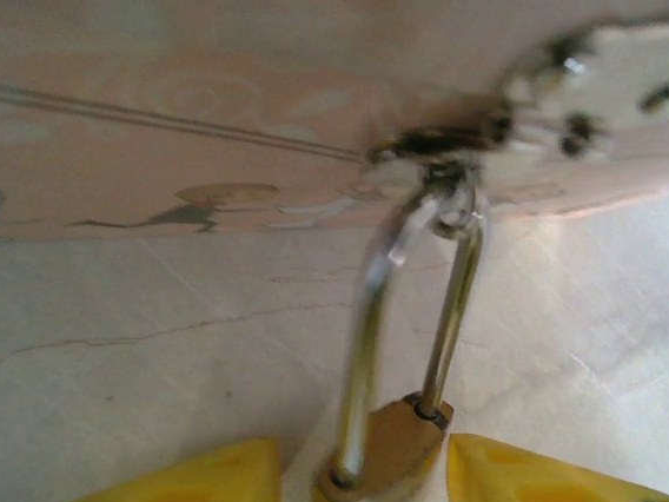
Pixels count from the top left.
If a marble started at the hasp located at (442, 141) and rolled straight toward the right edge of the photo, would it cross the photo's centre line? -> No.
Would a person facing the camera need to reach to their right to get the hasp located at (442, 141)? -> No.
